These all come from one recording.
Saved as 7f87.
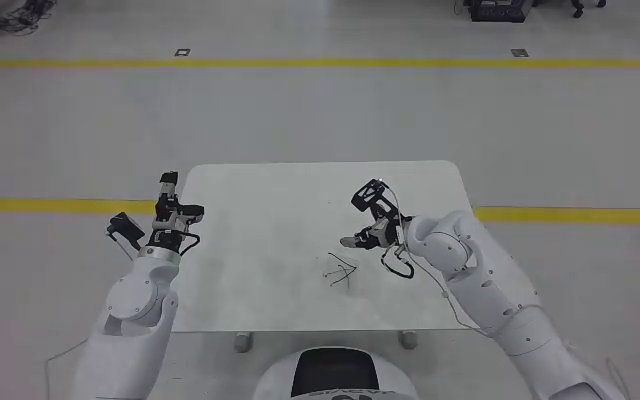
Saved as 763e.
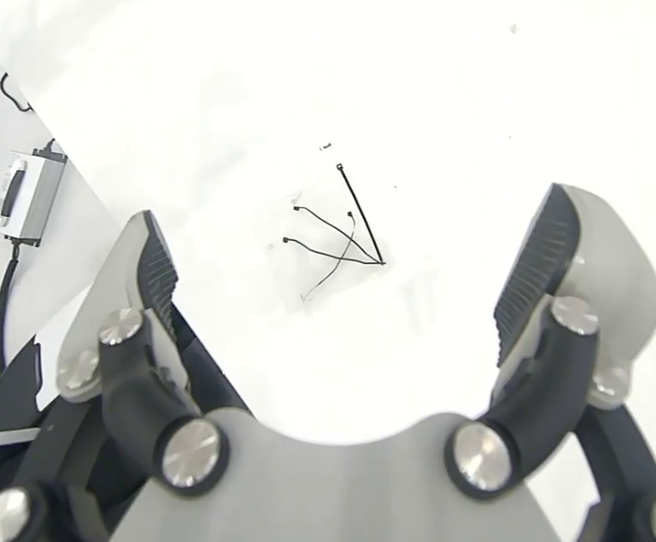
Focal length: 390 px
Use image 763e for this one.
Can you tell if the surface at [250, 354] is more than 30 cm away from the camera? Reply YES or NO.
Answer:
YES.
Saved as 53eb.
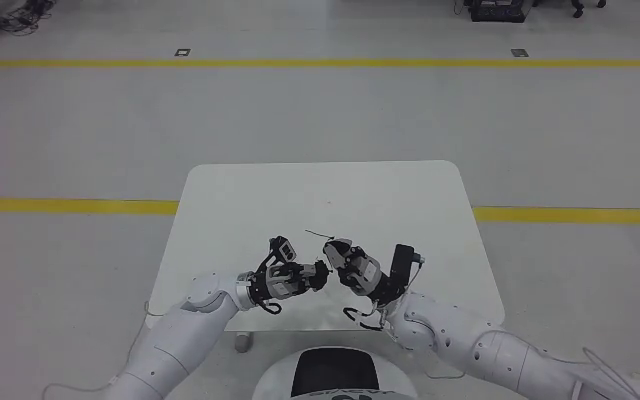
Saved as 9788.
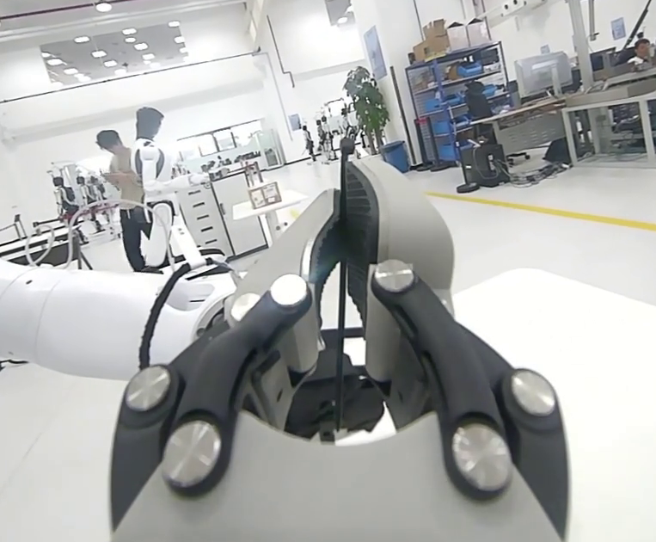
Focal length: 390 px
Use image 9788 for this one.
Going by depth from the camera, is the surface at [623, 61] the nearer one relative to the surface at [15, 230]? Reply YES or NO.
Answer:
YES.
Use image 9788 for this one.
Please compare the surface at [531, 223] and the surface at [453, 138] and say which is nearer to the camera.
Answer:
The surface at [531, 223].
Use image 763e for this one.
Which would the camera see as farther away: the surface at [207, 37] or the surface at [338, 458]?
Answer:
The surface at [207, 37].
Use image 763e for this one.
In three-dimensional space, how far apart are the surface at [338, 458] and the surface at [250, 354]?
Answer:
32.2 cm.
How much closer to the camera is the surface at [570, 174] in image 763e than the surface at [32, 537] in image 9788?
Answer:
125.2 cm.
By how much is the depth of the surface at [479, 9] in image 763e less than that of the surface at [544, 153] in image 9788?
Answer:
377.5 cm.
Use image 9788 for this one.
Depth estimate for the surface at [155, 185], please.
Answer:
272.8 cm.
